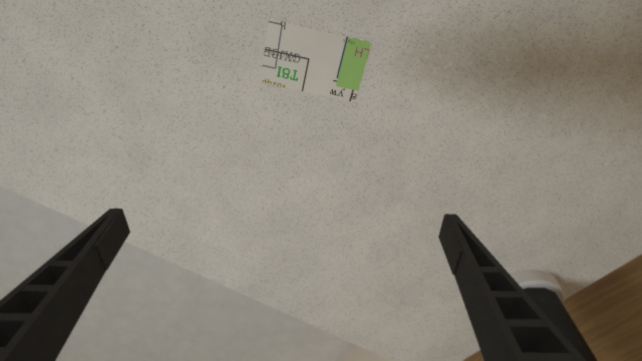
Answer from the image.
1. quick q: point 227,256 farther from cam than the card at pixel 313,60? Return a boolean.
True
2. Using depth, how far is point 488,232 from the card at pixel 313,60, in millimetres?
Roughly 276 mm
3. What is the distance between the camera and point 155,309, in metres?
Roughly 1.652 m
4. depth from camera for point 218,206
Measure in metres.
Roughly 0.416 m
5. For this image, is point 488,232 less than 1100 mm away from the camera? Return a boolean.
True
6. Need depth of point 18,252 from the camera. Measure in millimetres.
Roughly 1463 mm
